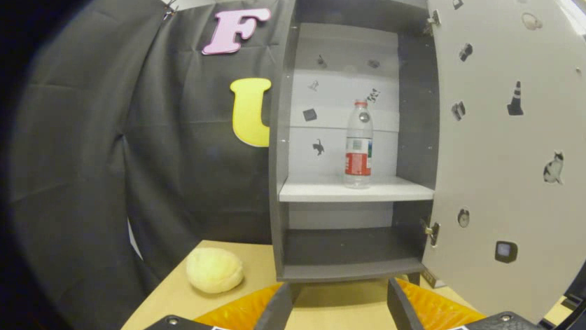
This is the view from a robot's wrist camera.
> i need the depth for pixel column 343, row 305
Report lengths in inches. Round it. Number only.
19
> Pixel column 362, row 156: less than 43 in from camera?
yes
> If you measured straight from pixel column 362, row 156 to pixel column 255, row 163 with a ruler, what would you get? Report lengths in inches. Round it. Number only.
19
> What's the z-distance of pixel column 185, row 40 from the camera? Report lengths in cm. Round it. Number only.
85
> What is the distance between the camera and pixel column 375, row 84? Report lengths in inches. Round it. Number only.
27
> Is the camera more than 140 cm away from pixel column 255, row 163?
no
